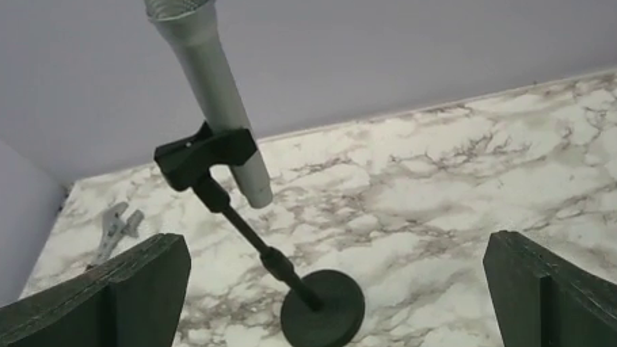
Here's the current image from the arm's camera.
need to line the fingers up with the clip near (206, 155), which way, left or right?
left
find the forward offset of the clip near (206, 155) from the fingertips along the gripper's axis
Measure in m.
0.217 meters
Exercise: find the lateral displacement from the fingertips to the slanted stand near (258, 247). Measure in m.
left by 0.093 meters
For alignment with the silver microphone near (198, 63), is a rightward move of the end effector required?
nope
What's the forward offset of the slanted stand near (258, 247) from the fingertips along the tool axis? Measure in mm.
212 millimeters
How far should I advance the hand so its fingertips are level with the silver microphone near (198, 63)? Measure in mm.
238 millimeters
